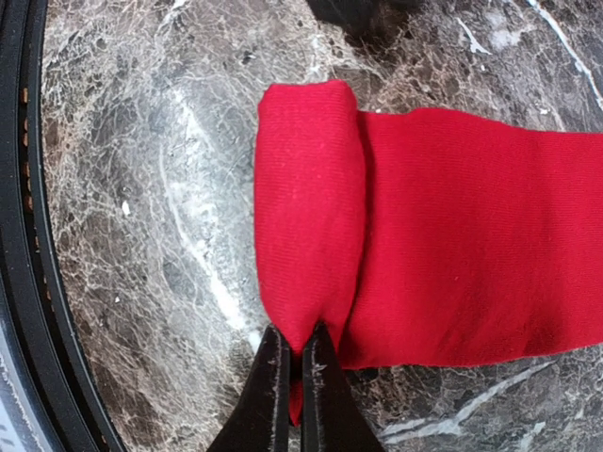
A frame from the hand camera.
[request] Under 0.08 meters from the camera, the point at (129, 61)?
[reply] No.
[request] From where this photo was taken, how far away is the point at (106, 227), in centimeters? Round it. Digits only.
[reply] 11
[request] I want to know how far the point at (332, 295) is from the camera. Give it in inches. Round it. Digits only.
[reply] 3
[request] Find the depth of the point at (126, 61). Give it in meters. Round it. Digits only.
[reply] 0.10
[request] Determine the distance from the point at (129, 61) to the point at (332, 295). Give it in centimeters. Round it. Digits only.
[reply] 11
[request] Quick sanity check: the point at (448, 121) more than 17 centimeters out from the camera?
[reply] No.
